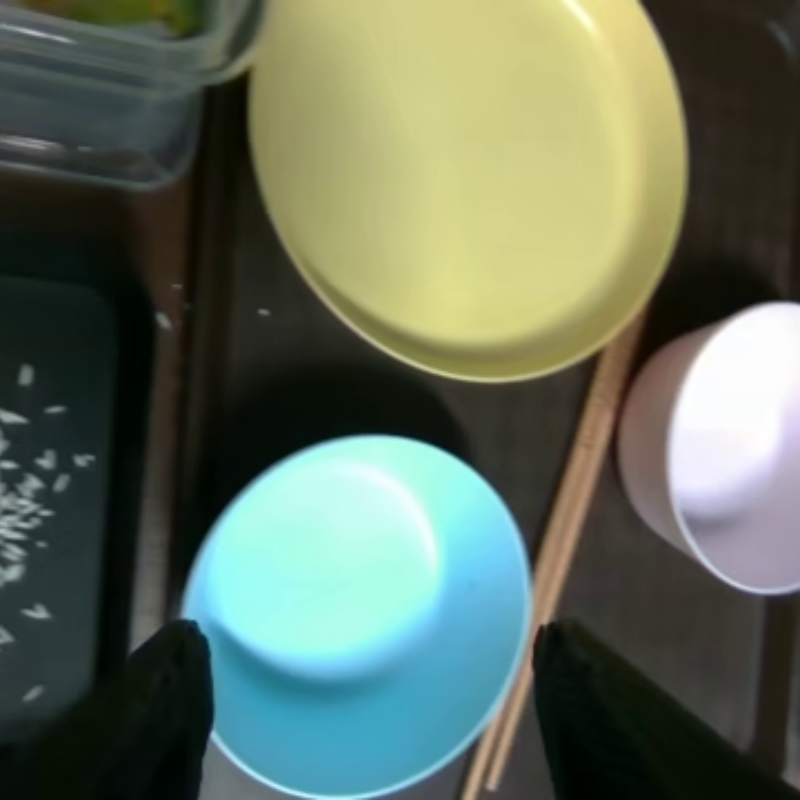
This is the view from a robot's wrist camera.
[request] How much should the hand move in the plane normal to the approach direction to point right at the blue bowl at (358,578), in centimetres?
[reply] left 0.3 centimetres and down 11.3 centimetres
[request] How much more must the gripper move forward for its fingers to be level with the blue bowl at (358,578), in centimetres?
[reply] ~15.1 centimetres
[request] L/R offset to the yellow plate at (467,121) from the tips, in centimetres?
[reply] right 4.0 centimetres
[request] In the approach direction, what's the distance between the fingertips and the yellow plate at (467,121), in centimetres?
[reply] ~23.7 centimetres
